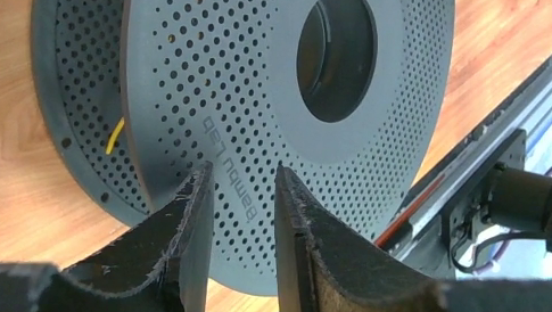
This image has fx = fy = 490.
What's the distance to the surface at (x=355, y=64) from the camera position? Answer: 8.3 in
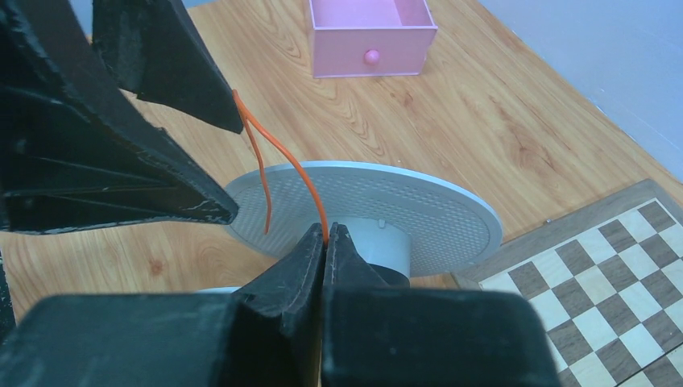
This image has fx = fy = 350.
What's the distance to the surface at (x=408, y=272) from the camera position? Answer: 8.7 in
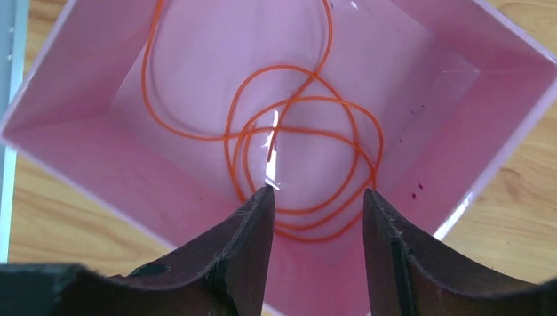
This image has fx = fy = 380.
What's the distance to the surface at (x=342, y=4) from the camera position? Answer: 7.8 in
